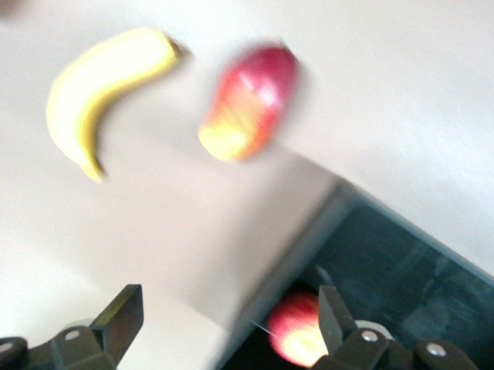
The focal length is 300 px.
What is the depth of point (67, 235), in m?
0.410
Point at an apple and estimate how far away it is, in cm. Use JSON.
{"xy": [297, 341], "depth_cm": 31.9}
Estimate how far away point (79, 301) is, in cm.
44.0
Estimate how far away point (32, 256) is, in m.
0.432
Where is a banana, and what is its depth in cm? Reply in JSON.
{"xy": [126, 61], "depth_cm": 29.2}
